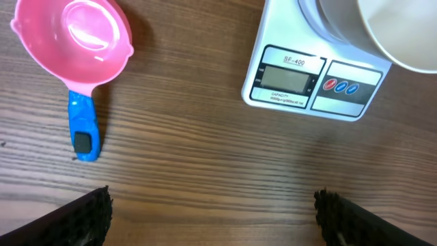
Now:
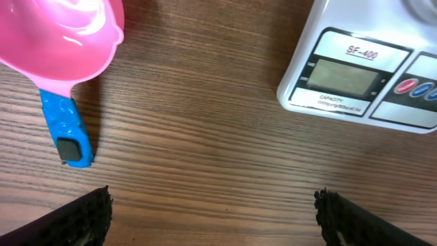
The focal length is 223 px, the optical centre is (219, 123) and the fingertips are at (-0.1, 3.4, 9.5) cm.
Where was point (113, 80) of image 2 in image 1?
[120, 88]
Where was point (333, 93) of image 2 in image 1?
[280, 91]
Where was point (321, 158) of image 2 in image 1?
[283, 148]
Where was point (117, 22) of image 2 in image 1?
[129, 41]
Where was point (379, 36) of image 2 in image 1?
[303, 49]
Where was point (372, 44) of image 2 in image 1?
[299, 55]
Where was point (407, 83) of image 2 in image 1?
[330, 82]
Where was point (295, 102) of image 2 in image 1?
[255, 98]
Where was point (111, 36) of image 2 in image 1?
[124, 51]
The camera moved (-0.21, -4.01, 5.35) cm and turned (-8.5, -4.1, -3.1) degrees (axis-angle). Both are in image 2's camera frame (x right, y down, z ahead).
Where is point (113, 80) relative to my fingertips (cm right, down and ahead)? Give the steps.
In image 1: (120, 88)
Lens distortion: small
With the camera's turn undone = (120, 88) rotated by (8.5, 4.1, 3.1) degrees = (138, 50)
Parallax in y = 50 - 80 = -30 px
Pixels from centre = 50 - 123 = -73 px
Depth = (focal length · move down - pixels from centre · move ahead) / parallax = (223 · (-4.01) - (-73) · 5.35) / (-30) = (-894.23 - (-390.55)) / (-30) = -503.68 / (-30) = 16.8 cm
Right of the camera = (x - centre x) · depth / focal length = (113 - 219) · 16.8 / 223 = -8.0 cm
Down from the camera = (y - centre y) · depth / focal length = (80 - 123) · 16.8 / 223 = -3.2 cm
From the fingertips = (right, down, depth) - fingertips = (-8.0, -3.2, 16.8) - (-0.1, 3.4, 9.5) = (-7.9, -6.6, 7.3) cm
Is that point where the fingertips would close? no
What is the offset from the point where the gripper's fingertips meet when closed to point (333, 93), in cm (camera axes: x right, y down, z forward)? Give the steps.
In image 1: (280, 91)
Lens distortion: small
With the camera's turn undone = (280, 91) rotated by (8.5, 4.1, 3.1) degrees = (303, 59)
Parallax in y = 59 - 93 = -34 px
Pixels from centre = 59 - 123 = -64 px
Depth = (focal length · move down - pixels from centre · move ahead) / parallax = (223 · (-4.01) - (-64) · 5.35) / (-34) = (-894.23 - (-342.4)) / (-34) = -551.83 / (-34) = 16.2 cm
Right of the camera = (x - centre x) · depth / focal length = (333 - 219) · 16.2 / 223 = 8.3 cm
Down from the camera = (y - centre y) · depth / focal length = (93 - 123) · 16.2 / 223 = -2.2 cm
From the fingertips = (right, down, depth) - fingertips = (8.3, -2.2, 16.2) - (-0.1, 3.4, 9.5) = (8.4, -5.6, 6.7) cm
Is that point where the fingertips would close? no
